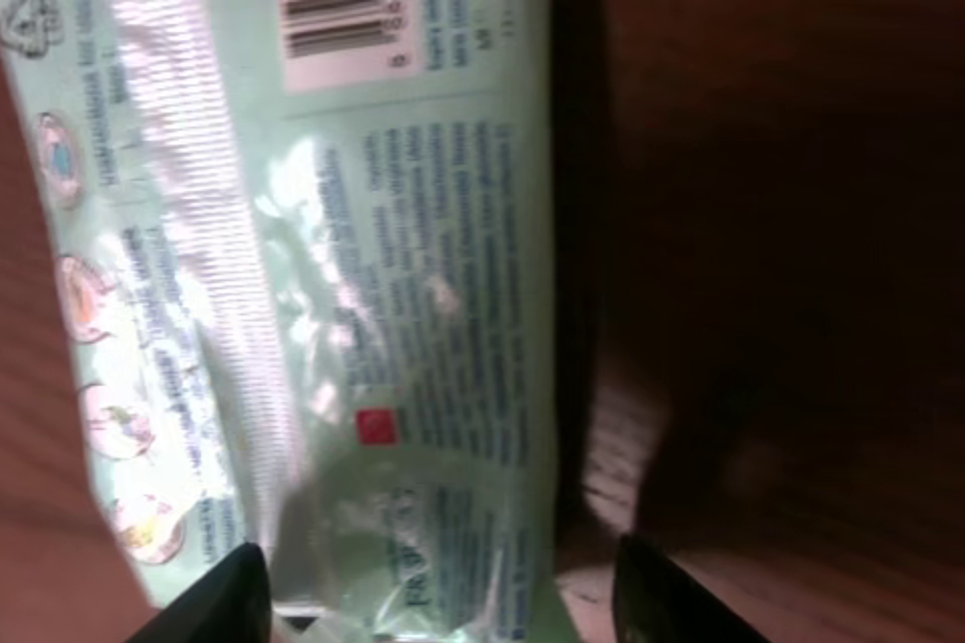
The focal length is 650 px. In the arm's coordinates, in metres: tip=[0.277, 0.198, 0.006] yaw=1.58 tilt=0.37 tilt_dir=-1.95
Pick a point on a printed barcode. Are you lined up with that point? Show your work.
Printed barcode: pixel (348, 39)
Going straight down, the gripper lands at: (428, 598)
Gap right in the image ~ -0.006 m
Gap up in the image ~ 0.073 m
Image right, in the arm's axes = (cos(yaw), sin(yaw)) = (cos(1.58), sin(1.58)) = (-0.009, 1.000)
Image up, in the arm's axes = (-sin(yaw), cos(yaw)) = (-1.000, -0.009)
Move = gap right * image right + gap up * image up = -0.006 * (-0.009, 1.000) + 0.073 * (-1.000, -0.009) = (-0.073, -0.007) m
Goal = tip + move = (0.277, 0.198) + (-0.073, -0.007) = (0.204, 0.191) m
Distance to move = sqrt((-0.073)**2 + (-0.007)**2) = 0.073 m
Lined up (within 0.02 m)? 0.073 >= 0.02, so no
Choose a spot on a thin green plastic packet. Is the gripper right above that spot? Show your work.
Thin green plastic packet: pixel (290, 153)
Going straight down, the gripper lands at: (428, 598)
Gap right in the image ~ -0.013 m
Gap up in the image ~ 0.062 m
Image right, in the arm's axes = (cos(yaw), sin(yaw)) = (cos(1.58), sin(1.58)) = (-0.009, 1.000)
Image up, in the arm's axes = (-sin(yaw), cos(yaw)) = (-1.000, -0.009)
Move = gap right * image right + gap up * image up = -0.013 * (-0.009, 1.000) + 0.062 * (-1.000, -0.009) = (-0.062, -0.014) m
Goal = tip + move = (0.277, 0.198) + (-0.062, -0.014) = (0.215, 0.184) m
Distance to move = sqrt((-0.062)**2 + (-0.014)**2) = 0.064 m
Lined up (within 0.02 m)? 0.064 >= 0.02, so no
